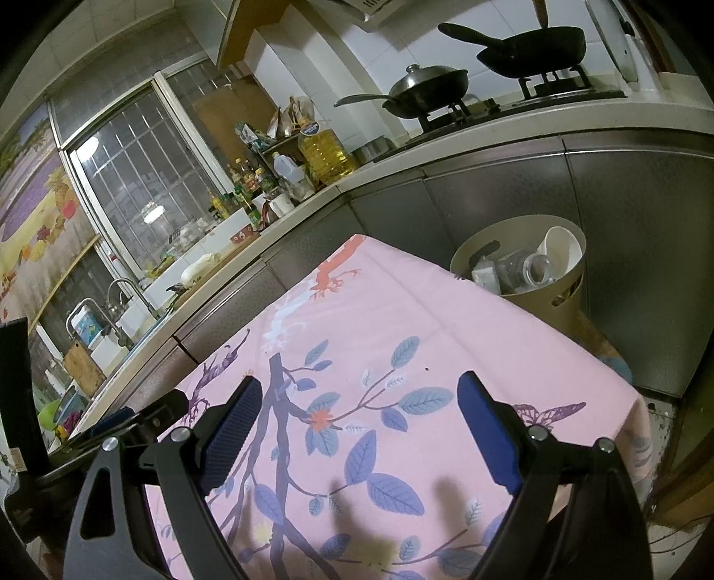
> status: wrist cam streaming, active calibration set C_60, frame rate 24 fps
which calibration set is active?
C_60
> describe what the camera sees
A tilted view of a kitchen, with a pink leaf-patterned tablecloth in front, a long counter with a stove and pans behind it, a window on the left, and black gripper fingers at the bottom.
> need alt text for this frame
Gripper with blue-padded fingers facing a pink floral tablecloth in a home kitchen.
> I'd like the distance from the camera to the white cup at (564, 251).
29.2 centimetres.
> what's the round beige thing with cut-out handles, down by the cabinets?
It's a bin with some discarded-looking plastic and white items in it.
